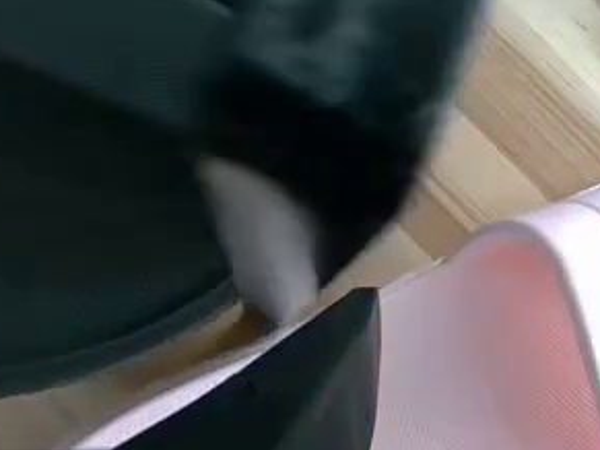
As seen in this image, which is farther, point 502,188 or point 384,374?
point 502,188

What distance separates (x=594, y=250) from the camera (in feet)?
0.504

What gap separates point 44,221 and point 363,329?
0.076m

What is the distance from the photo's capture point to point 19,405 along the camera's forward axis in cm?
19.9

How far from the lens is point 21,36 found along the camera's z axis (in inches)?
4.67

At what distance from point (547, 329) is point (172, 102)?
100 mm

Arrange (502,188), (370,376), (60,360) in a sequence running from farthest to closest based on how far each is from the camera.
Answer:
(502,188) > (60,360) > (370,376)

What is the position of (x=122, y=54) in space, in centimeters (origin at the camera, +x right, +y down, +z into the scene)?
(-2.9, -2.9, 11.9)

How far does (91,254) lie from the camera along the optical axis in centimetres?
13.8

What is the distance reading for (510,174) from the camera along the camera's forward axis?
221mm

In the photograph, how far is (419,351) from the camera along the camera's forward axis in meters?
0.180

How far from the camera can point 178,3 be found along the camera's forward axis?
119mm

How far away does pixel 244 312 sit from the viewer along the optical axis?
206 mm

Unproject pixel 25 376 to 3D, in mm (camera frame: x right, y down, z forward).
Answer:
(-49, 28, 137)

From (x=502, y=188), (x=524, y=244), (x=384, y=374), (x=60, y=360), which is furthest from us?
(x=502, y=188)

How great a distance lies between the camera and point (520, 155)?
0.222 m

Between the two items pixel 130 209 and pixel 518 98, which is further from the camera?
pixel 518 98

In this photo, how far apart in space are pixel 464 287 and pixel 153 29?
0.105 m

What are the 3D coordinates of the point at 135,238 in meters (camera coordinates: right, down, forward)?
(-0.031, 0.002, 0.139)

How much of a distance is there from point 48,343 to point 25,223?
0.074 feet

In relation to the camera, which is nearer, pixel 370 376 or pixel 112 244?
pixel 370 376

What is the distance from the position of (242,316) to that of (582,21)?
161 mm

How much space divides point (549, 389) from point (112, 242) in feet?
0.344
